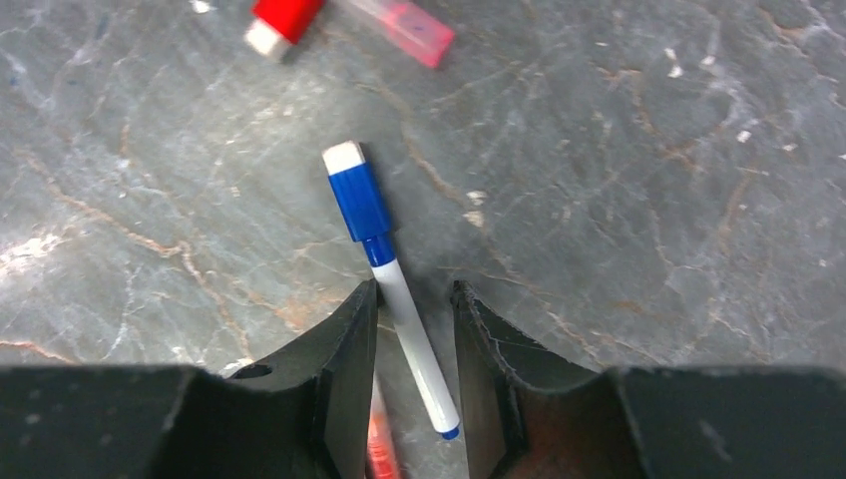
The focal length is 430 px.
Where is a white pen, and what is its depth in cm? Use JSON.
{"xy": [356, 194], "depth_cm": 13.7}
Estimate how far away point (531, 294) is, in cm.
15.3
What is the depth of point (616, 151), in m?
0.142
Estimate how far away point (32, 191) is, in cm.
14.9
